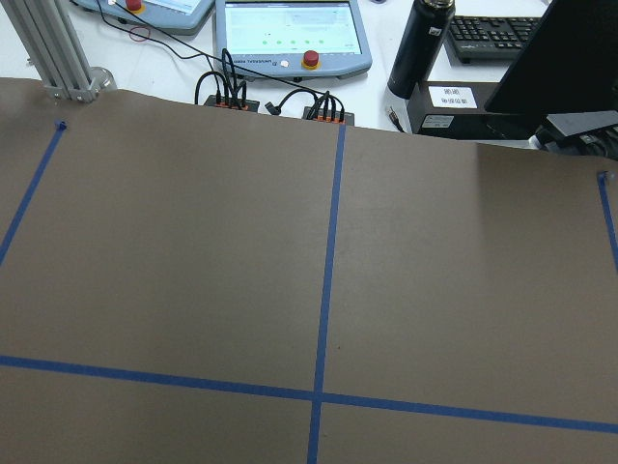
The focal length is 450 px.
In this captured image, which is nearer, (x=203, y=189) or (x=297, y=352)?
(x=297, y=352)

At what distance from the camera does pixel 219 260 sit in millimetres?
562

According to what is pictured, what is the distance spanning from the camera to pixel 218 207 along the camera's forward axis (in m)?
0.60

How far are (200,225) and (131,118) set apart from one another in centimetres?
21.1

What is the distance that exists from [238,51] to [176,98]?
0.493 ft

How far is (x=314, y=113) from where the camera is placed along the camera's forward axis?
76.7 cm

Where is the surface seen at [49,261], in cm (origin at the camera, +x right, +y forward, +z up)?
(-31.6, 54.1, -3.7)

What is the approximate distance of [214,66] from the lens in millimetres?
863

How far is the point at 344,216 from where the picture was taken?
2.003 feet

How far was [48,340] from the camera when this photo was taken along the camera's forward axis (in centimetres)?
49.6

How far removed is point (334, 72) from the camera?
0.85 meters

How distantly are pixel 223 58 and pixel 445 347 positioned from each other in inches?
23.38

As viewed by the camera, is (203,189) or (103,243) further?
(203,189)

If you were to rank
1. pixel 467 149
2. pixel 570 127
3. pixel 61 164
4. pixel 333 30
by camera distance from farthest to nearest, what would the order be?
pixel 333 30 > pixel 570 127 > pixel 467 149 > pixel 61 164

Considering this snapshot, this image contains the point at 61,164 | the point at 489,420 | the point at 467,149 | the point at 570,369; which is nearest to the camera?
the point at 489,420

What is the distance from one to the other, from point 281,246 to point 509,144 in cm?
51.6

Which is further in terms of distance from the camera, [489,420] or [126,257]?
[126,257]

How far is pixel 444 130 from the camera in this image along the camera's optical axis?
0.81 m

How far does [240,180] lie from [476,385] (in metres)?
0.40

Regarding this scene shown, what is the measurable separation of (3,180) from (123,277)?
0.22 metres

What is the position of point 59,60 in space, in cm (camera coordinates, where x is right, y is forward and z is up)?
(-33.3, 59.2, 22.6)

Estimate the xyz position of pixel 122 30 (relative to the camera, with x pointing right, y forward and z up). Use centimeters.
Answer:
(-37.6, 89.2, 40.0)

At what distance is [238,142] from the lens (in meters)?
0.65
